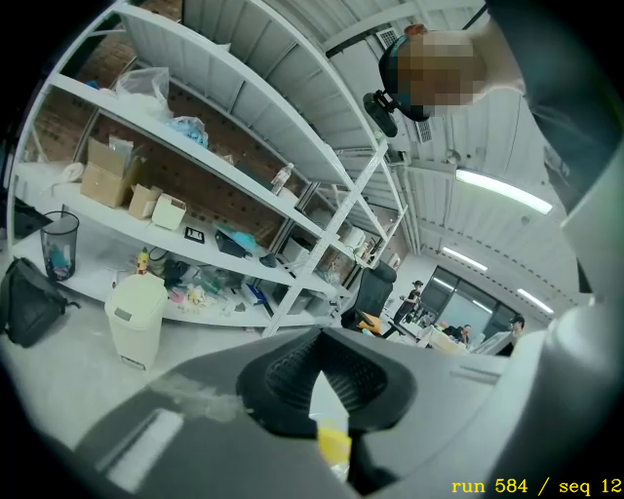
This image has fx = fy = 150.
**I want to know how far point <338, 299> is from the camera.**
1.75 meters

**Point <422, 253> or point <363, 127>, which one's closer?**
point <363, 127>

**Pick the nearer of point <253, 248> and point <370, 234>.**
point <253, 248>

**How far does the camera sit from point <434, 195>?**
2.16 meters

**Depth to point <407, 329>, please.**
3.81 meters

